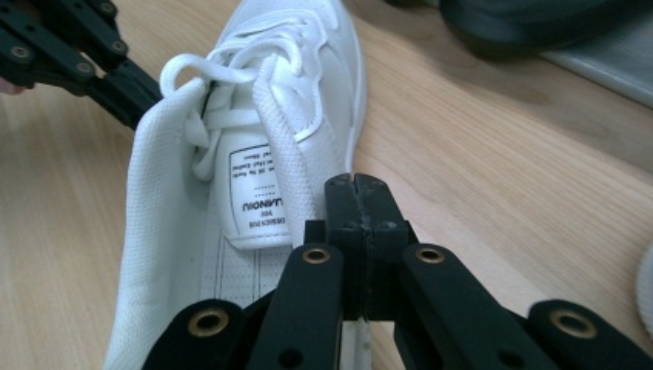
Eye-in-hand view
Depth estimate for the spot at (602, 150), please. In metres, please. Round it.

0.18

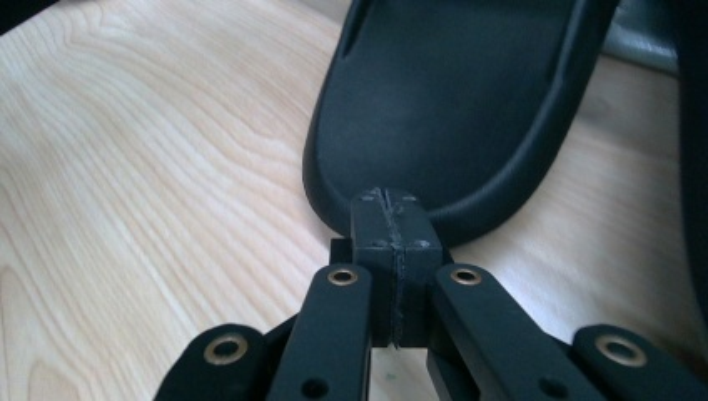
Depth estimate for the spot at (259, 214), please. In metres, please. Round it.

0.15

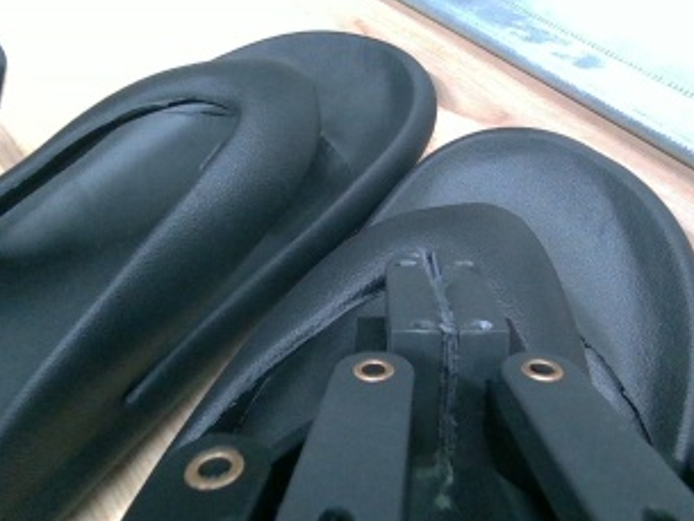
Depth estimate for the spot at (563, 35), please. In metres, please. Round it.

0.21

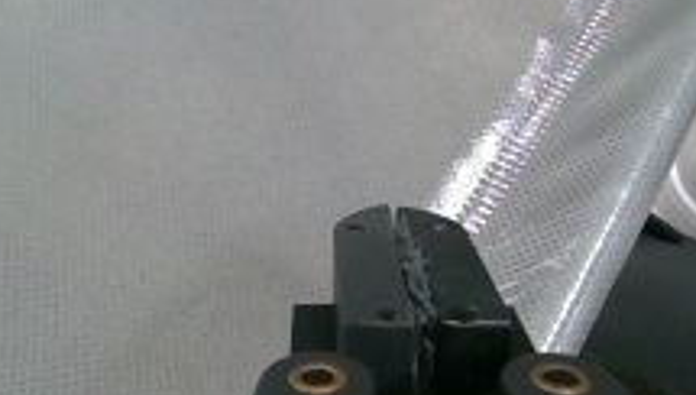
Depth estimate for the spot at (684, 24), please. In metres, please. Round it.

0.15

